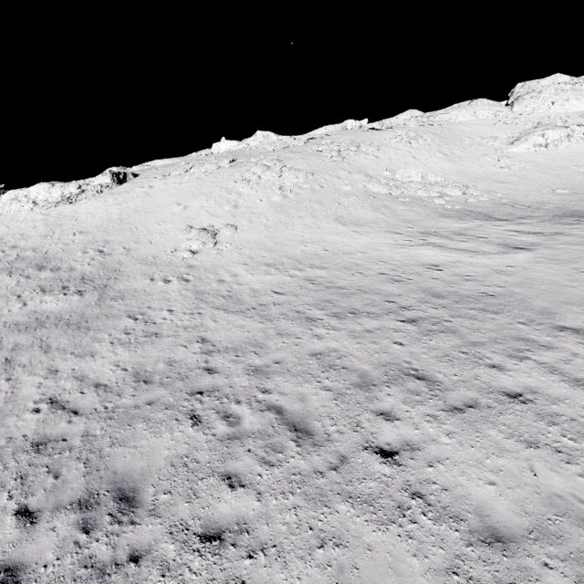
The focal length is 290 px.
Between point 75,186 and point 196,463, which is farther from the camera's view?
point 75,186

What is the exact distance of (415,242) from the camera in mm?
19281

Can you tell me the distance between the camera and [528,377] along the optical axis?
8.56 m

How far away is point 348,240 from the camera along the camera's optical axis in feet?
66.8

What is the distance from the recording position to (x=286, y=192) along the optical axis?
89.1 feet

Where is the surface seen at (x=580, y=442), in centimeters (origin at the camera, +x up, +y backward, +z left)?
(-346, -674, -666)

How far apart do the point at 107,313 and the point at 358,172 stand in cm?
2659

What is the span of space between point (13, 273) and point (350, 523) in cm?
2385

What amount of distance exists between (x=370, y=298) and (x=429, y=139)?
36.1 meters

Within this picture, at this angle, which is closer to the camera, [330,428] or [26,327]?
[330,428]

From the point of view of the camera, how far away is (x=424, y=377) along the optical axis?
888 cm

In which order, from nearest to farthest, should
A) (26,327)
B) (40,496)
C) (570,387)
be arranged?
(40,496) → (570,387) → (26,327)

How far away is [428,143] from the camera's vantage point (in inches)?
1517

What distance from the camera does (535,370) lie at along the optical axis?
8750 millimetres

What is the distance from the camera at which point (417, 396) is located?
8.24 m

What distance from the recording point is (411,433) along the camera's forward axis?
7.23 meters

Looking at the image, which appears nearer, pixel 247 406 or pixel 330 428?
pixel 330 428

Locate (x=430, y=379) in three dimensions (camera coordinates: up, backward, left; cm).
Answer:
(-262, -879, -416)

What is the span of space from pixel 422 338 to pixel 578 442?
463 cm

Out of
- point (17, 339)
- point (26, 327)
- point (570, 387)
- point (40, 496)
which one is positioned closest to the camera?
point (40, 496)

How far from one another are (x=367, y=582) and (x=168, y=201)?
99.5ft

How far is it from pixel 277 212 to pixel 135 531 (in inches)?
876

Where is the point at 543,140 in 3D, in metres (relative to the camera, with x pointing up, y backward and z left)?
(18.83, -36.19, -31.16)
